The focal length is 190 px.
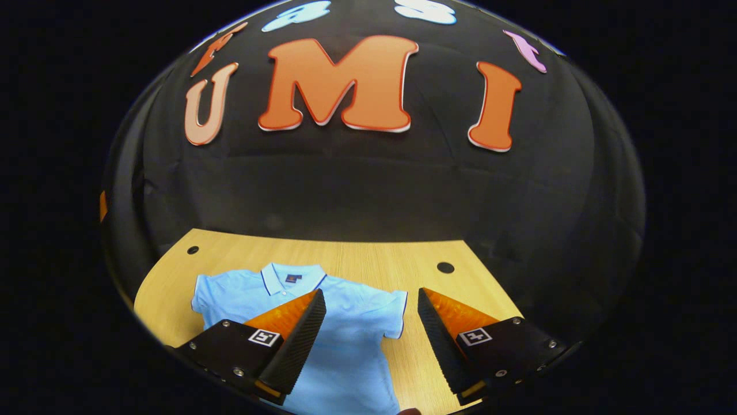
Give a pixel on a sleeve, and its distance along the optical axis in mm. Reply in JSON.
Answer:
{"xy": [394, 314], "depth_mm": 317}

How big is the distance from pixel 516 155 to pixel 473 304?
0.47m

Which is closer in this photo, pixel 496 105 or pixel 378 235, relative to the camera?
pixel 496 105

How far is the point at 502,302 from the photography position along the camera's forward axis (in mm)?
313

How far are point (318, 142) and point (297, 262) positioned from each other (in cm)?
35.0

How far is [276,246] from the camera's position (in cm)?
50.6

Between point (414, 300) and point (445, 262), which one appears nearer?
point (414, 300)

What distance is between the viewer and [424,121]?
36.1cm

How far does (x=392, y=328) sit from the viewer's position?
28.0 centimetres

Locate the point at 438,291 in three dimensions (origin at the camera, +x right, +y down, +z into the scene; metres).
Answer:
(0.162, 0.211, 0.380)

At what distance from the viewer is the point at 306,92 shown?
31.1cm

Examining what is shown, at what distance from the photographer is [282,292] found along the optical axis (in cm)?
33.9

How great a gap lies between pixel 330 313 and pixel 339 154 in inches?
15.30

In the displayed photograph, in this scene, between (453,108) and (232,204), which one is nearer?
(453,108)

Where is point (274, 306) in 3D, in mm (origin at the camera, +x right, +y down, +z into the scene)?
(-197, 222, 300)

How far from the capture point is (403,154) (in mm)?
413

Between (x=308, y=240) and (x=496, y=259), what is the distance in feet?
2.32

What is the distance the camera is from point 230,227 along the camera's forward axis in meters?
0.51
